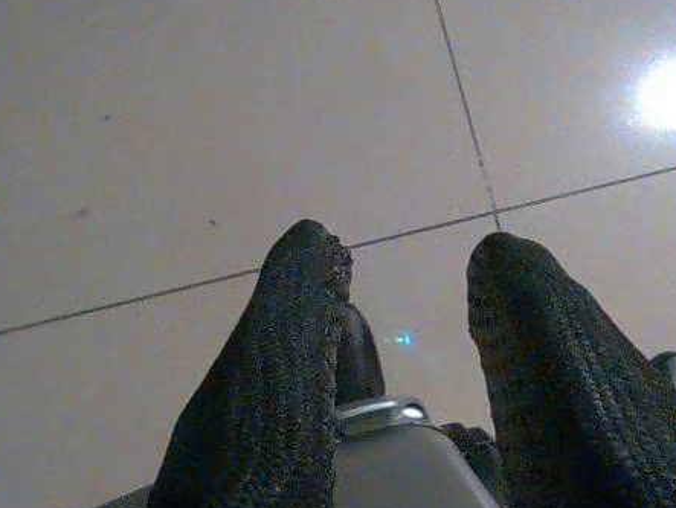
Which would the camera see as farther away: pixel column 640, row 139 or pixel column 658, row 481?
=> pixel column 640, row 139
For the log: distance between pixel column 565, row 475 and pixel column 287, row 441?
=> 1.2 in
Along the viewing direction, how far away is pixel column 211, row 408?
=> 2.6 in
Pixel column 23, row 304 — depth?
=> 23.8 in
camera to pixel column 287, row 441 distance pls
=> 2.5 in
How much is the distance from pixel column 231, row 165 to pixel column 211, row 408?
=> 22.0 in
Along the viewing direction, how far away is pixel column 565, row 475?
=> 2.6 in
